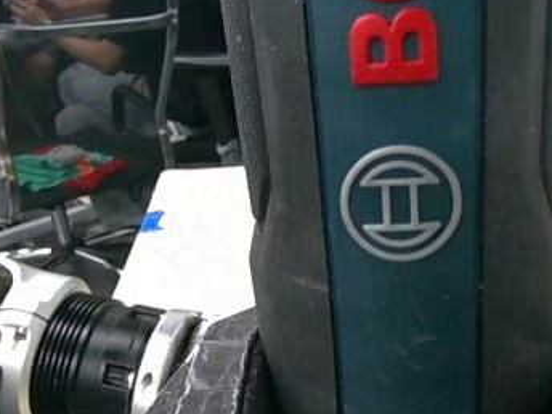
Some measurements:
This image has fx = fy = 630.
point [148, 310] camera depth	27.2 cm
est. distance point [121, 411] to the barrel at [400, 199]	22.3 cm
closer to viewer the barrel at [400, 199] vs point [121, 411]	The barrel at [400, 199]
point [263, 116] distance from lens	6.5 cm
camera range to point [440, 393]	6.5 cm
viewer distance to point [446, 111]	5.9 cm
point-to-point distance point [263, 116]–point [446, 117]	1.8 cm
